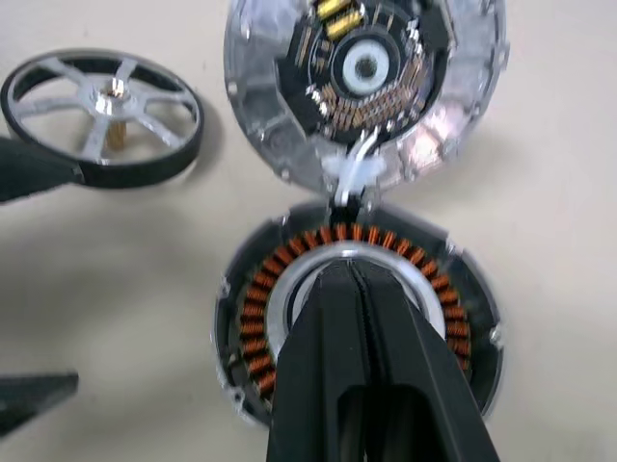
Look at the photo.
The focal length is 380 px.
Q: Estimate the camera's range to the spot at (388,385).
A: About 58 millimeters.
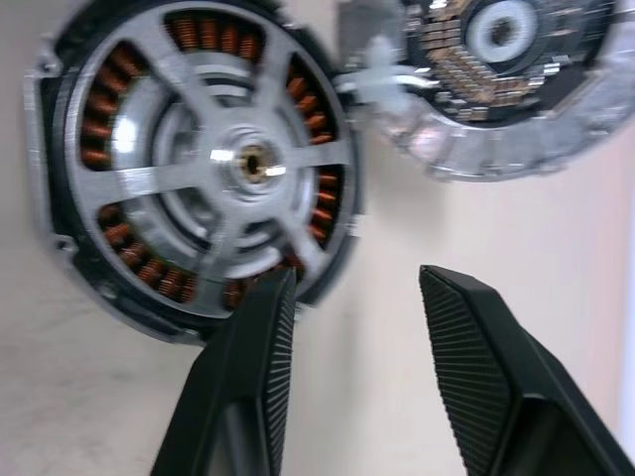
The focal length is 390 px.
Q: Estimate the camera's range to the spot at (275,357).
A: About 66 millimeters.
